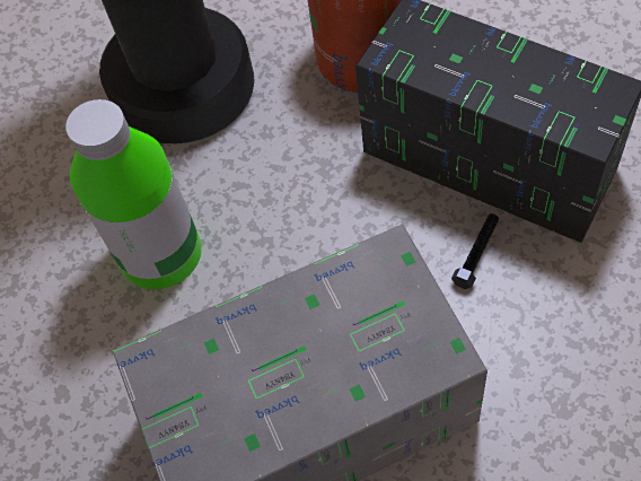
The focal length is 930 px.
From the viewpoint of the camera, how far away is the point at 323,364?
0.481m

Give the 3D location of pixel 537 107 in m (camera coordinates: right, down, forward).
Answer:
(0.127, -0.078, 0.536)

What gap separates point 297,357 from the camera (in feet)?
1.590

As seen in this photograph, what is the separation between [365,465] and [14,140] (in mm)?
350

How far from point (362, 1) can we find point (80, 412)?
12.01 inches

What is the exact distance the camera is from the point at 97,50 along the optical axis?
0.712 m

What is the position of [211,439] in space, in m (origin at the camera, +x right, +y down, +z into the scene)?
(-0.054, 0.099, 0.467)

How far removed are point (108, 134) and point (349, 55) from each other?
20.2 cm

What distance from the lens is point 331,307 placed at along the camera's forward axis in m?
0.497

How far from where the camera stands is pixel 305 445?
0.461 metres

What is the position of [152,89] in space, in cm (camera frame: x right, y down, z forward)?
(-11.3, -10.2, 64.3)

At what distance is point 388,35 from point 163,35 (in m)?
0.143

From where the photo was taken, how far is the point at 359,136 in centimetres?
65.2

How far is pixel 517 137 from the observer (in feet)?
1.761

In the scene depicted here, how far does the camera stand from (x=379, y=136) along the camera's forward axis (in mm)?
615

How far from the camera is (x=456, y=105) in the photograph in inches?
21.39
